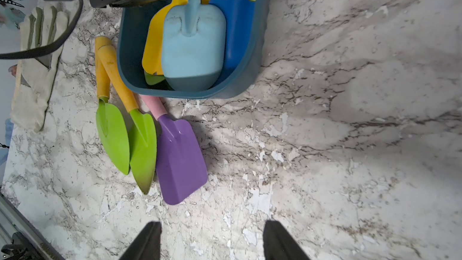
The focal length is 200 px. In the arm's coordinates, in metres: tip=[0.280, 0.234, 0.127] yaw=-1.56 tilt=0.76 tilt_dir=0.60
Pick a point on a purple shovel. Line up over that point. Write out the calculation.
Purple shovel: at (180, 163)
Going straight down, the gripper lands at: (265, 191)
Gap right in the image: about -0.099 m
Gap up in the image: about 0.024 m
Image right, in the arm's axes = (cos(yaw), sin(yaw)) = (cos(-1.56), sin(-1.56)) = (0.011, -1.000)
Image up, in the arm's axes = (-sin(yaw), cos(yaw)) = (1.000, 0.011)
Move = gap right * image right + gap up * image up = -0.099 * (0.011, -1.000) + 0.024 * (1.000, 0.011) = (0.023, 0.099) m
New position = tip + move = (0.280, 0.234) + (0.023, 0.099) = (0.303, 0.333) m
Length of the move = sqrt(0.023^2 + 0.099^2) = 0.102 m
Lined up before the move (within 0.02 m)? 0.102 >= 0.02, so no
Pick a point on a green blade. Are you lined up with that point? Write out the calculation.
Green blade: at (111, 126)
Going straight down, the gripper lands at: (265, 191)
Gap right in the image: about -0.209 m
Gap up in the image: about 0.070 m
Image right, in the arm's axes = (cos(yaw), sin(yaw)) = (cos(-1.56), sin(-1.56)) = (0.011, -1.000)
Image up, in the arm's axes = (-sin(yaw), cos(yaw)) = (1.000, 0.011)
Move = gap right * image right + gap up * image up = -0.209 * (0.011, -1.000) + 0.070 * (1.000, 0.011) = (0.068, 0.210) m
New position = tip + move = (0.280, 0.234) + (0.068, 0.210) = (0.348, 0.444) m
Length of the move = sqrt(0.068^2 + 0.210^2) = 0.221 m
Lined up (within 0.02 m)? 0.221 >= 0.02, so no
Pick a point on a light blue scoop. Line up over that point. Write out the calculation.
Light blue scoop: at (194, 22)
Going straight down, the gripper lands at: (265, 191)
Gap right in the image: about -0.053 m
Gap up in the image: about 0.160 m
Image right, in the arm's axes = (cos(yaw), sin(yaw)) = (cos(-1.56), sin(-1.56)) = (0.011, -1.000)
Image up, in the arm's axes = (-sin(yaw), cos(yaw)) = (1.000, 0.011)
Move = gap right * image right + gap up * image up = -0.053 * (0.011, -1.000) + 0.160 * (1.000, 0.011) = (0.159, 0.055) m
New position = tip + move = (0.280, 0.234) + (0.159, 0.055) = (0.439, 0.289) m
Length of the move = sqrt(0.159^2 + 0.055^2) = 0.168 m
Lined up before the move (within 0.02 m)? 0.168 >= 0.02, so no
